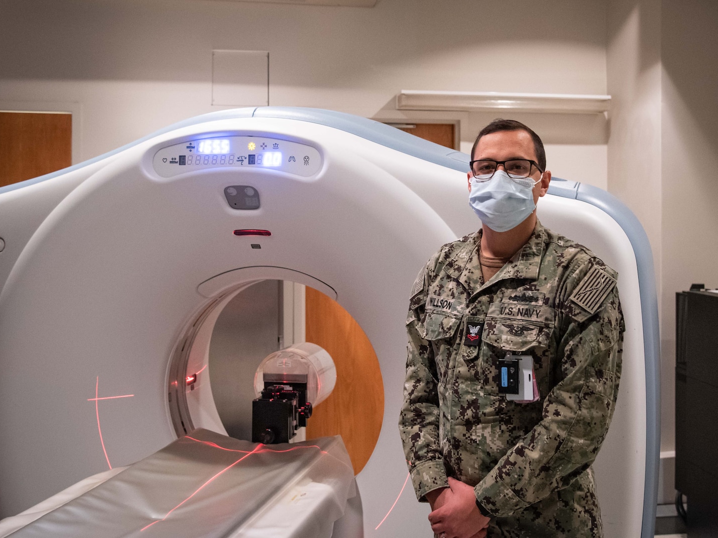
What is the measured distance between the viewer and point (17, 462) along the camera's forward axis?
1615 mm

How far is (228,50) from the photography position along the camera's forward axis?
2802 mm

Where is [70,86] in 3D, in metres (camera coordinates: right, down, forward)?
(-1.39, -0.88, 2.76)

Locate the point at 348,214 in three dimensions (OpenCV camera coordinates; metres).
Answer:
(-0.02, -0.13, 1.37)

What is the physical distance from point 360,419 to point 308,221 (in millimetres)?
1772

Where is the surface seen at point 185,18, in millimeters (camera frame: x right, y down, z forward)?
(-842, -1219, 2792)

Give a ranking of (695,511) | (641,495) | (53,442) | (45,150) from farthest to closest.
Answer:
(45,150) > (695,511) > (53,442) > (641,495)

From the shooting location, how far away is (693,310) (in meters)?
2.32

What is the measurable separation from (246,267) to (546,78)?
6.90ft

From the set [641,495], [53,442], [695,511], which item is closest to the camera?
[641,495]

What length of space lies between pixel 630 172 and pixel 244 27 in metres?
2.01

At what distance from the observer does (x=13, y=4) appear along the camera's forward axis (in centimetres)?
272

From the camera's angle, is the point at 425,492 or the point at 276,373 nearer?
the point at 425,492

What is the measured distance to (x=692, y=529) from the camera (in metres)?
2.34

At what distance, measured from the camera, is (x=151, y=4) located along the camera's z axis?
9.11ft

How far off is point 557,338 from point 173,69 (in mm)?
2481

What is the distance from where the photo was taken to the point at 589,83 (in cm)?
299

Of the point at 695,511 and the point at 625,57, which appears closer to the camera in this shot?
the point at 695,511

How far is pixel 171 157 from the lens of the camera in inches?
57.6

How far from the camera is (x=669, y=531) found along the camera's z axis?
8.14 feet

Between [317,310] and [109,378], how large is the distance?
1.45 meters

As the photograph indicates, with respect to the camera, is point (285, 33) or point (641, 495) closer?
point (641, 495)

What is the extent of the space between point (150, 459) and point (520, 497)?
987 mm
